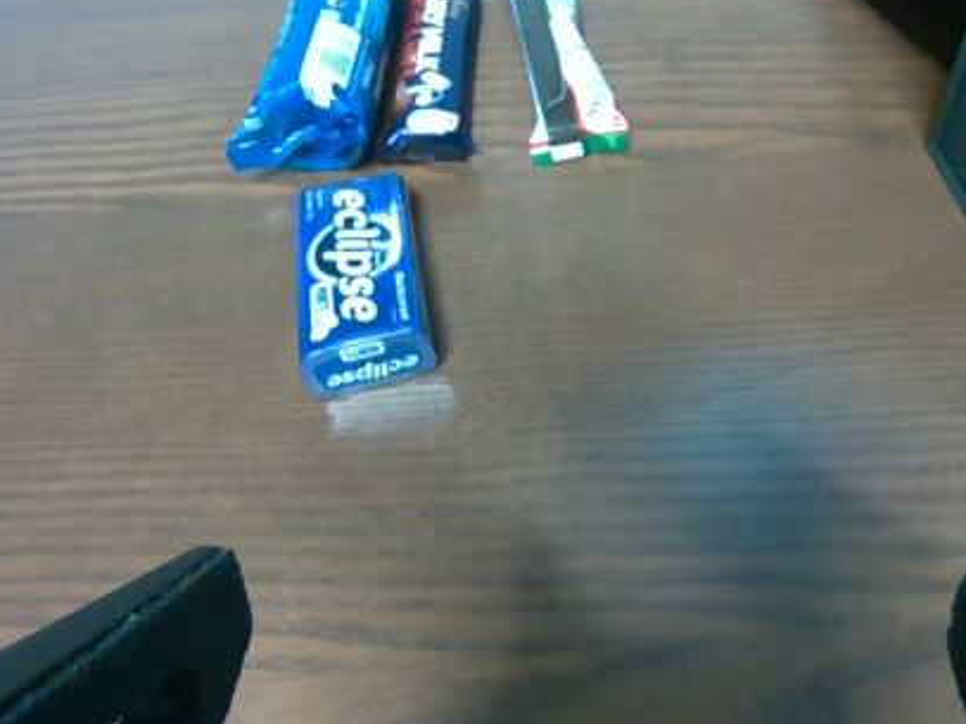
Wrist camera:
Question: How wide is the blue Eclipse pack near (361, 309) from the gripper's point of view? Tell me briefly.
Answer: The blue Eclipse pack near (361, 309) has a width of 0.038 m.

